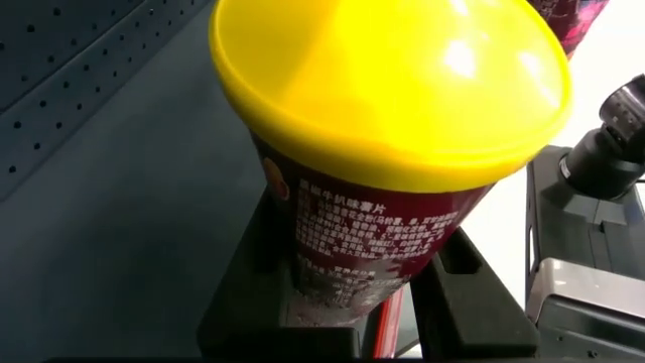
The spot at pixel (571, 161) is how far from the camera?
18.2 in.
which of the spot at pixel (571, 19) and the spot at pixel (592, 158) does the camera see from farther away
The spot at pixel (592, 158).
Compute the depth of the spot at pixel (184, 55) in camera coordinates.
14.0 in.
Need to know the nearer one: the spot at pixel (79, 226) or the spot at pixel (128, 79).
The spot at pixel (79, 226).
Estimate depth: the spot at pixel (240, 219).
9.9 in.
